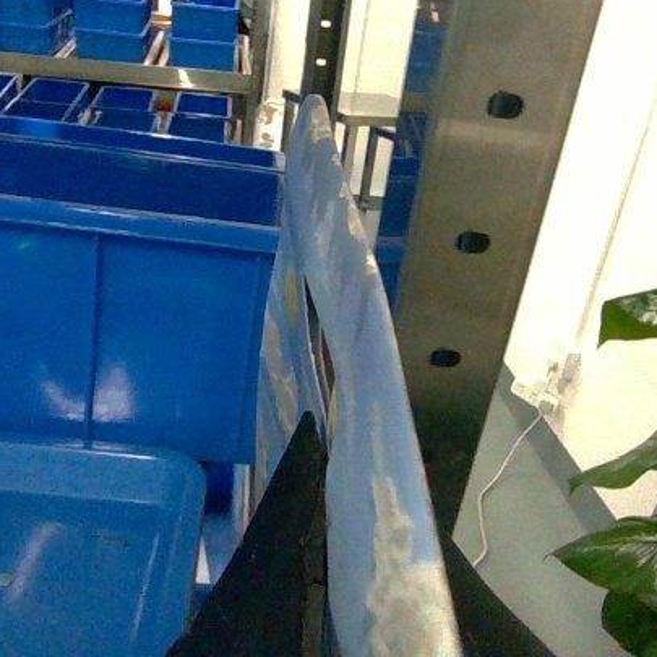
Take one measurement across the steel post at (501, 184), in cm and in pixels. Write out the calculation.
Real size ~ 4.7 cm
Endpoints: (422, 163), (547, 197)
Size in the image = sqrt((547 - 422)**2 + (197 - 163)**2) = 130 px
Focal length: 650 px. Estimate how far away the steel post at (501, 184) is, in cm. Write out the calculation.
Depth = focal length * real size / size in the image = 650 * 4.7 / 130 = 23.5 cm
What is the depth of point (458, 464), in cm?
27.6
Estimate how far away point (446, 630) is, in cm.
6.0
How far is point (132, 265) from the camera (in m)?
0.390
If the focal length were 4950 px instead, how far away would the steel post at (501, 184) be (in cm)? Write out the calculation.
Depth = focal length * real size / size in the image = 4950 * 4.7 / 130 = 179.0 cm
